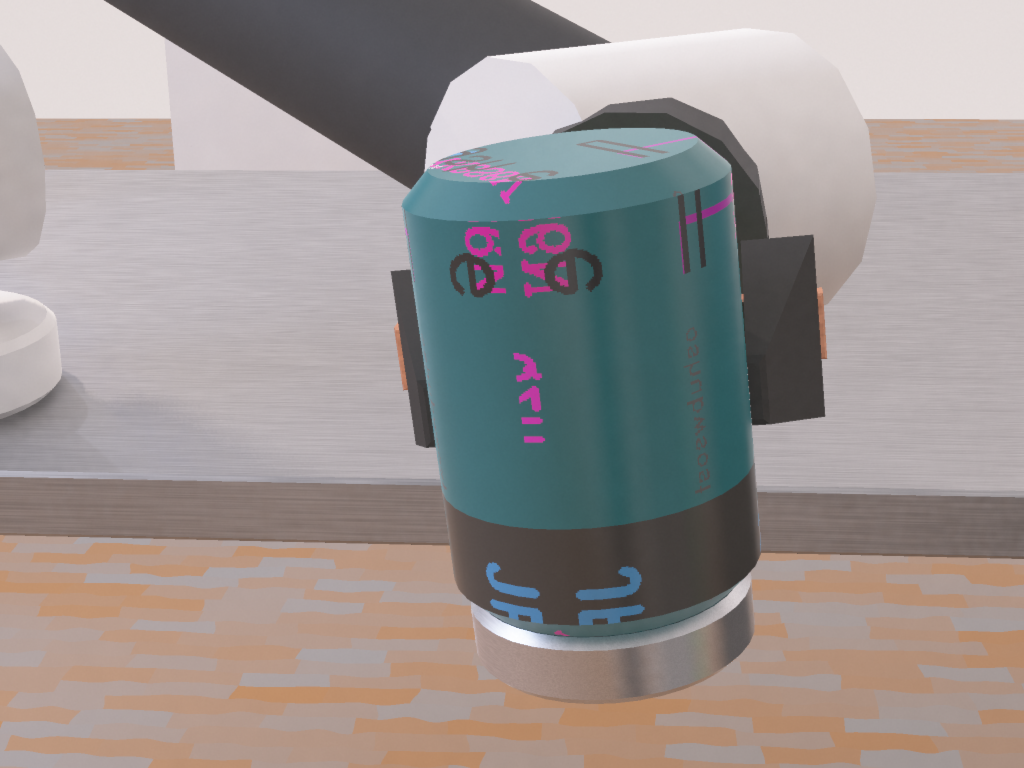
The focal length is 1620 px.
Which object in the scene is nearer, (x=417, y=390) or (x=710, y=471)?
(x=710, y=471)

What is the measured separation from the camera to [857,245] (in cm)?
54.2

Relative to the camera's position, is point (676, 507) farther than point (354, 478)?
No

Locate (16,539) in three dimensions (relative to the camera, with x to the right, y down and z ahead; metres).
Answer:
(-0.702, 0.220, 2.288)

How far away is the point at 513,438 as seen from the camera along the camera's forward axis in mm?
309

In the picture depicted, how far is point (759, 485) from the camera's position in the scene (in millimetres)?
659

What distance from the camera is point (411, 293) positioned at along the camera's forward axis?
1.228ft

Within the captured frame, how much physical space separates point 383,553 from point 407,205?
1.935 meters

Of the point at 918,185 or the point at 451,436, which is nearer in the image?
the point at 451,436

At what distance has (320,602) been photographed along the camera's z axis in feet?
6.850

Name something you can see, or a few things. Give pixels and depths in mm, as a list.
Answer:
- jar (590, 407): 303 mm

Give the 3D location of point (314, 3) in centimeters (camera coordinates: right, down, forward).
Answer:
(-6.9, -13.2, 56.2)

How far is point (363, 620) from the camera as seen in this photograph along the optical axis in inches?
80.26

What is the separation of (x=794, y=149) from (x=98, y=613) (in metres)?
1.712

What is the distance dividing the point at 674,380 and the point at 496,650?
72 millimetres

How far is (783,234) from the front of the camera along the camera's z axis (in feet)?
1.692

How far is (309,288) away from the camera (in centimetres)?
95.3

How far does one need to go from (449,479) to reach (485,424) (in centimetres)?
2.1
